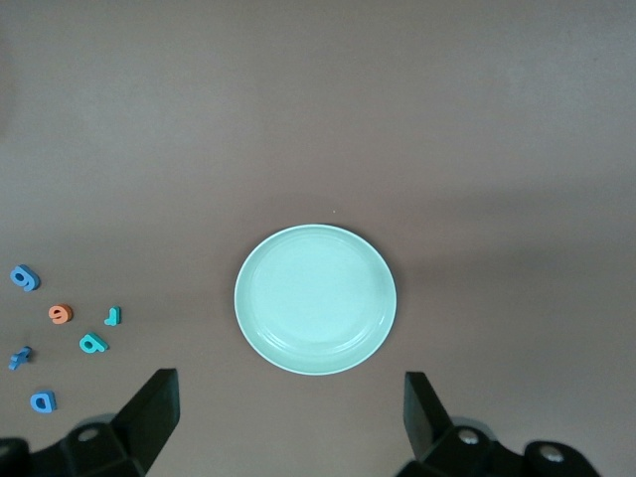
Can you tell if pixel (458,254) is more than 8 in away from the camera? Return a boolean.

true

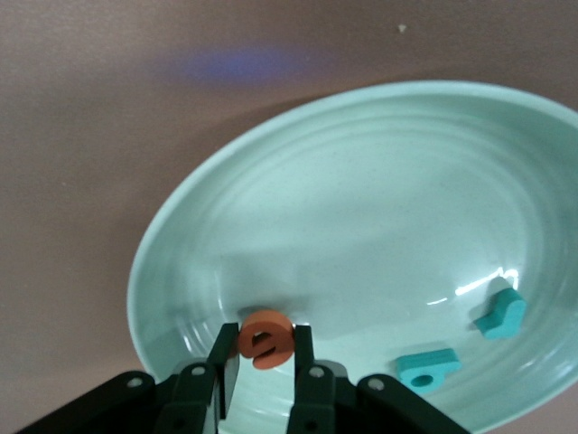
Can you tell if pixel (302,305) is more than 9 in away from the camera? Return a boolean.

false

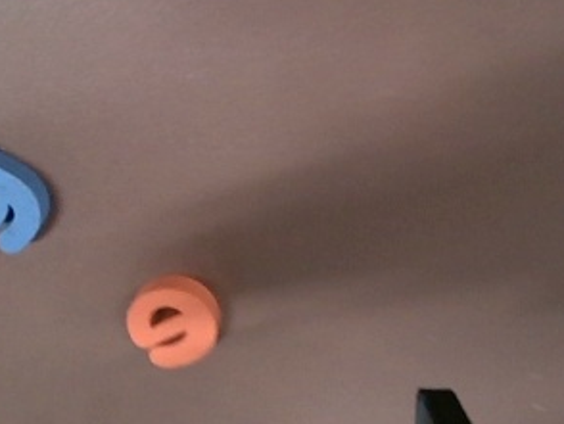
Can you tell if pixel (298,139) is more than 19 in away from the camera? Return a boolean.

false

